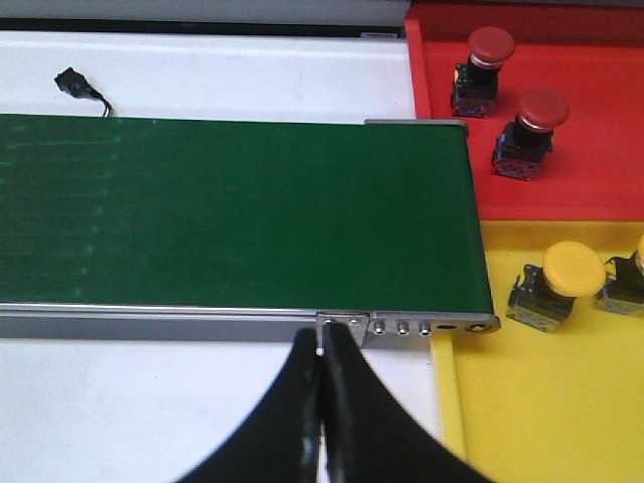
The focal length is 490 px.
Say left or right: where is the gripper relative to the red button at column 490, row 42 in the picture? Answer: Left.
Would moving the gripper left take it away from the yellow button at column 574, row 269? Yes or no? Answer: Yes.
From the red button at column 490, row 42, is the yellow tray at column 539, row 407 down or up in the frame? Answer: Down.
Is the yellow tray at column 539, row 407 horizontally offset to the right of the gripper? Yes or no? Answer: Yes.
